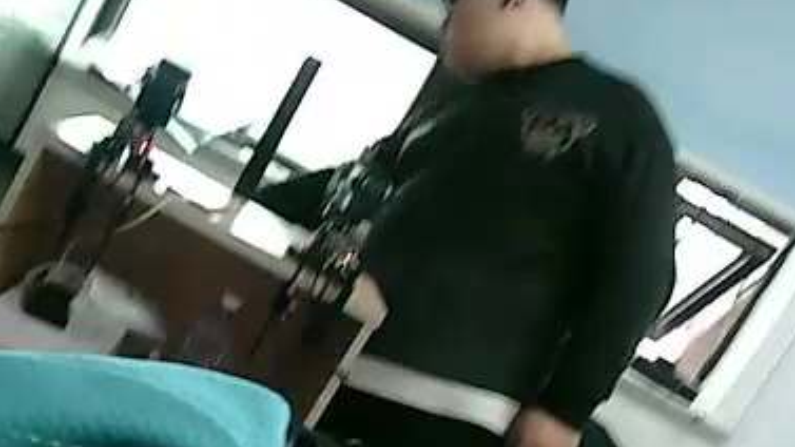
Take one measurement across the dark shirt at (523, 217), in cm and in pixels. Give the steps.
Real span ≈ 51.4 cm
Edge pixels: (467, 383), (578, 57)
Apparent span = √((578 - 467)² + (383 - 57)²) = 344 px
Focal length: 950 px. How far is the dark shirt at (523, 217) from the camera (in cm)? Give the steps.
Depth = focal length × real span / apparent span = 950 × 51.4 / 344 = 141.9 cm
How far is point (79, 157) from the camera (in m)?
1.607
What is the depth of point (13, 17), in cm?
207.7
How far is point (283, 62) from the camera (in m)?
2.562
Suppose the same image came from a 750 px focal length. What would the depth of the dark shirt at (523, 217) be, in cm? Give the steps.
Depth = focal length × real span / apparent span = 750 × 51.4 / 344 = 112.1 cm
